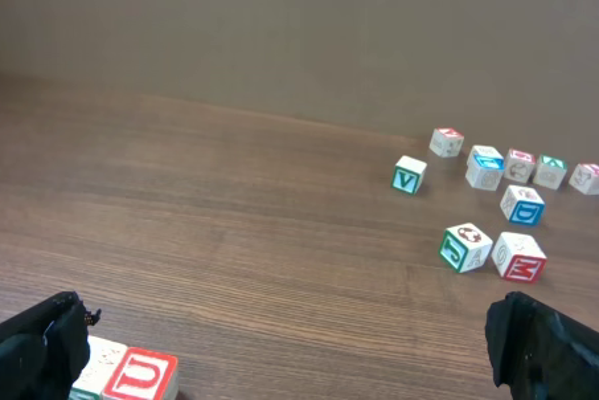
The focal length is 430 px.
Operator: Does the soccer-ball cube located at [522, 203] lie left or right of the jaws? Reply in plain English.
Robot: Right, judging by the image.
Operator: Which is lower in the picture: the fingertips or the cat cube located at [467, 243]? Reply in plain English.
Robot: In the picture, the fingertips appear lower than the cat cube located at [467, 243].
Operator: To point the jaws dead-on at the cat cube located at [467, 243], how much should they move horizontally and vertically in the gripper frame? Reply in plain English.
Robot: To line the gripper up with the cat cube located at [467, 243] in its own frame, it should move 14.9 cm to the right and 15.4 cm down.
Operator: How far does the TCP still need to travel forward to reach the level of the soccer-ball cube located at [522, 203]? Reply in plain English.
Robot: 31.8 cm from the fingertips.
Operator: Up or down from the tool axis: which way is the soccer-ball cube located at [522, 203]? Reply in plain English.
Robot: For pointing at the soccer-ball cube located at [522, 203], the required vertical shift in gripper coordinates is down.
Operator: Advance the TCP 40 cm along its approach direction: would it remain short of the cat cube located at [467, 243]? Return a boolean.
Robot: False
